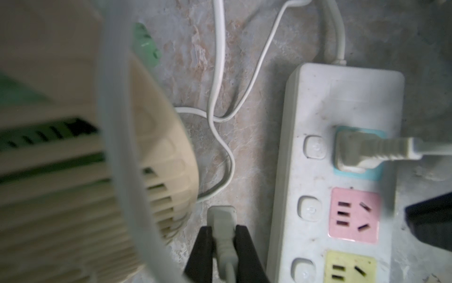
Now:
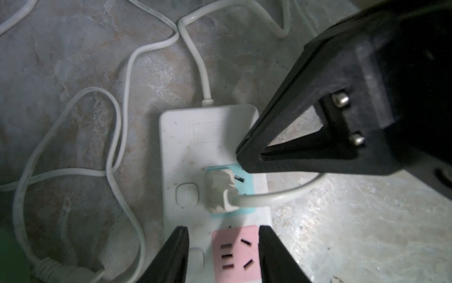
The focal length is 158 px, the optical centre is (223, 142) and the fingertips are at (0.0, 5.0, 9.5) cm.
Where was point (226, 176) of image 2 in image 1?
[369, 136]
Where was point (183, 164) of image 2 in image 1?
[315, 117]
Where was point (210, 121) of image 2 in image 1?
[350, 81]
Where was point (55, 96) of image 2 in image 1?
[187, 37]
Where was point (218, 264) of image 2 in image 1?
[333, 218]
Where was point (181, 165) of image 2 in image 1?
[313, 117]
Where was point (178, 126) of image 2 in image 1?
[317, 79]
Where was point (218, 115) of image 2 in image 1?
[360, 76]
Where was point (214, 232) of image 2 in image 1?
[335, 188]
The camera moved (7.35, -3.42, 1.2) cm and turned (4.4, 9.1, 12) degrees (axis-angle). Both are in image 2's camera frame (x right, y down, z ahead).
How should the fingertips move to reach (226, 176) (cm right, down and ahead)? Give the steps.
Match in image 1: (369, 136)
Lens distortion: small
Corrected for the turn = (369, 136) rotated by (-4.4, -9.1, -12) degrees = (325, 124)
Parallax in x = 325 - 226 = 99 px
Pixels from centre = 325 - 223 = 102 px
Depth = (focal length · move right - pixels from centre · move ahead) / parallax = (158 · 7.35 - 102 · 1.2) / 99 = (1161.3 - 122.4) / 99 = 1038.9 / 99 = 10.5 cm
Right of the camera ≈ 0.2 cm
Down from the camera ≈ 2.1 cm
Offset = (right, down, depth) - fingertips = (0.2, 2.1, 10.5) - (0.0, 5.0, 9.5) = (0.2, -2.9, 1.0) cm
If I closed now, would that point be between the fingertips? no
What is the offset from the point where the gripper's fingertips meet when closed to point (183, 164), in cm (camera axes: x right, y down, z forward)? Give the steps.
Match in image 1: (315, 117)
Lens distortion: small
Corrected for the turn = (315, 117) rotated by (-4.4, -9.1, -12) degrees = (278, 116)
Parallax in x = 278 - 183 = 95 px
Pixels from centre = 278 - 223 = 55 px
Depth = (focal length · move right - pixels from centre · move ahead) / parallax = (158 · 7.35 - 55 · 1.2) / 95 = (1161.3 - 66) / 95 = 1095.3 / 95 = 11.5 cm
Right of the camera = (x - centre x) · depth / focal length = (183 - 223) · 11.5 / 158 = -2.9 cm
Down from the camera = (y - centre y) · depth / focal length = (164 - 142) · 11.5 / 158 = 1.6 cm
Offset = (right, down, depth) - fingertips = (-2.9, 1.6, 11.5) - (0.0, 5.0, 9.5) = (-2.9, -3.4, 2.0) cm
If I closed now, would that point be between the fingertips? no
